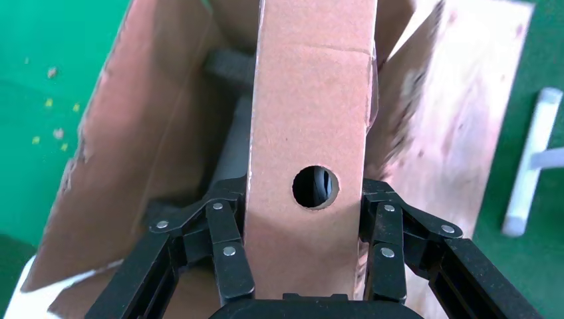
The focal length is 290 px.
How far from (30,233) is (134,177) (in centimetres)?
28.3

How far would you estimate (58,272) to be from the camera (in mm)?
324

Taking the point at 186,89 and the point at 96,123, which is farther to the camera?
the point at 186,89

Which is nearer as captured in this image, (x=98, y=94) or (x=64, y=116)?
(x=98, y=94)

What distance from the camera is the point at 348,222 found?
0.406 feet

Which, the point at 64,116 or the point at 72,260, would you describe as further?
the point at 64,116

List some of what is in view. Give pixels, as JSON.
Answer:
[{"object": "box", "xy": [308, 119]}]

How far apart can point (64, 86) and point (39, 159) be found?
0.136 metres

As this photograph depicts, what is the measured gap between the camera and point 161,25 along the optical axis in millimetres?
334

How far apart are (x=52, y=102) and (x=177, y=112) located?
0.864ft

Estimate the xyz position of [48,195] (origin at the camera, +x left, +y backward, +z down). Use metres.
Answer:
(0.410, -0.499, 0.057)

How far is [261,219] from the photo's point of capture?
0.401ft

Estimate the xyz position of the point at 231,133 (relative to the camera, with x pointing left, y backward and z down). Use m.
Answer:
(0.101, -0.561, -0.057)

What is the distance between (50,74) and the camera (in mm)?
504

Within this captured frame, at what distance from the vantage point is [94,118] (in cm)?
29.3

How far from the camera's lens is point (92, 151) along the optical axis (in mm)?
304

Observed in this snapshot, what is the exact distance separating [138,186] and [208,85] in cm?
18.9

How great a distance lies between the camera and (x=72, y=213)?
0.311 metres
